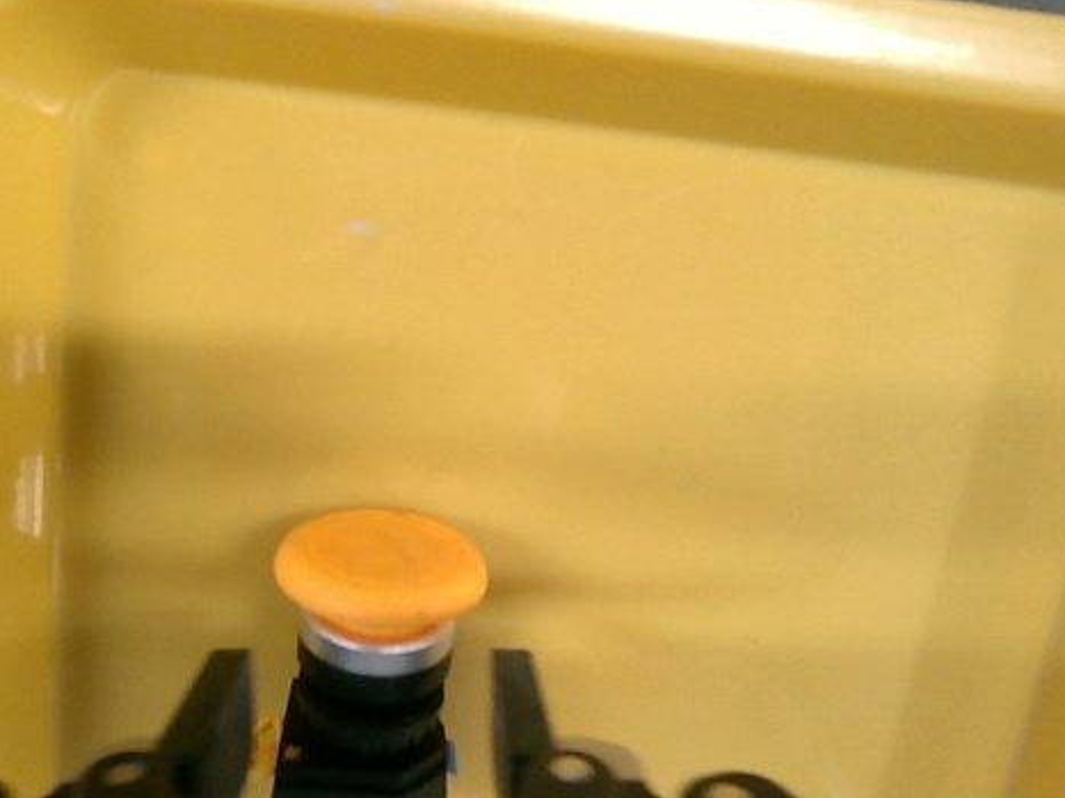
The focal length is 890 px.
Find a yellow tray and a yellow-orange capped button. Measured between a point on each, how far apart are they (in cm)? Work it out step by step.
Yellow tray: pixel (586, 305), depth ≈ 17.3 cm
Yellow-orange capped button: pixel (380, 561), depth ≈ 16.1 cm
Difference in the image plane ≈ 6.2 cm
Depth difference = 17.3 − 16.1 = 1.2 cm
Straight-line distance = √(difference in the image plane² + depth difference²) = √(6.2² + 1.2²) = 6.3 cm
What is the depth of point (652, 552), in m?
0.185
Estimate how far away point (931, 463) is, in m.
0.183
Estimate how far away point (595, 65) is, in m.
0.141
